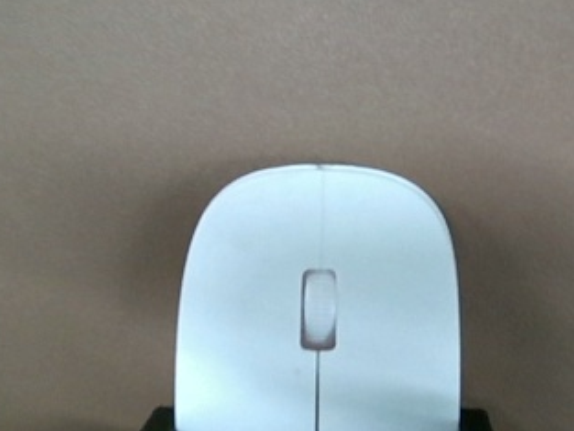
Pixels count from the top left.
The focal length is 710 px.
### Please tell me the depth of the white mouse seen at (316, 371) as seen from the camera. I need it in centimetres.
It's roughly 14.5 centimetres from the lens.

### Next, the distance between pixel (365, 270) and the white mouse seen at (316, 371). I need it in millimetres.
That's roughly 23 millimetres.

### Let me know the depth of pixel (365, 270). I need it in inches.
It's roughly 5.8 inches from the lens.

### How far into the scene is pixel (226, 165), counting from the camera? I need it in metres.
It's 0.160 metres away.

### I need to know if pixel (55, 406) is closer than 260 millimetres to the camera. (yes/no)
yes

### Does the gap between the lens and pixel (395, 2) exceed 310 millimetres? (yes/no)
no

